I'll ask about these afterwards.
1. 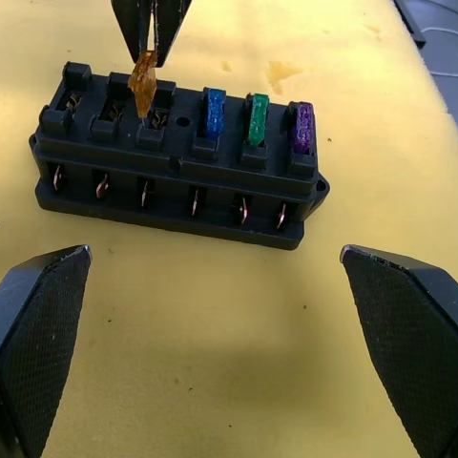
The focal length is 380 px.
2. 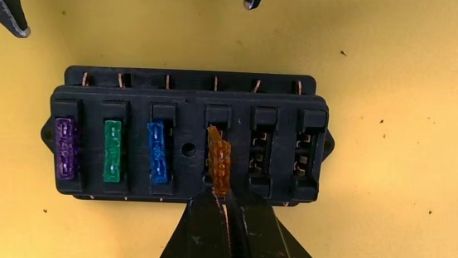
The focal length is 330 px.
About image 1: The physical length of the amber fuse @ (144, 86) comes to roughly 2 cm.
